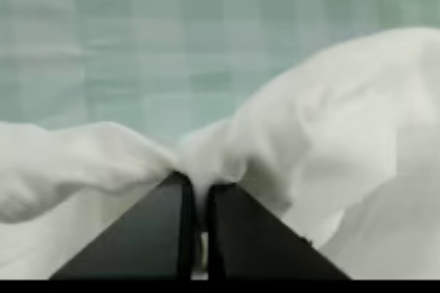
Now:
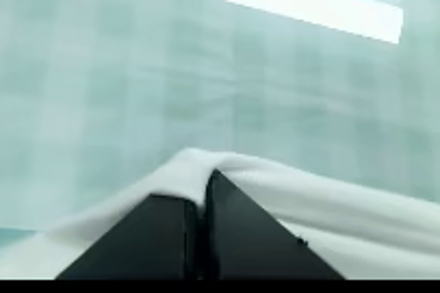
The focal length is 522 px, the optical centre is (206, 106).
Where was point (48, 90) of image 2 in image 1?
out of view
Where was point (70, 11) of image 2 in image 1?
out of view
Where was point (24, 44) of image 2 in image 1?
out of view
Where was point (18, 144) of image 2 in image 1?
out of view
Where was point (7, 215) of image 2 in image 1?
out of view
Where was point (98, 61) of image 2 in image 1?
out of view
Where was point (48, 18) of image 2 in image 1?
out of view
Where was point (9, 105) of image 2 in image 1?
out of view
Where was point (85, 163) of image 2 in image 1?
out of view
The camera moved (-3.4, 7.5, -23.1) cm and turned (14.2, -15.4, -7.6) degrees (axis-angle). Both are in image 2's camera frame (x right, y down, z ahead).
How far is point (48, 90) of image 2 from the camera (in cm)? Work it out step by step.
Match in image 1: out of view, so can't triangulate
Depth by eye ≈ 47.0 cm
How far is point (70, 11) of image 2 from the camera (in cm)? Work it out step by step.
Match in image 1: out of view, so can't triangulate
Depth by eye ≈ 49.9 cm
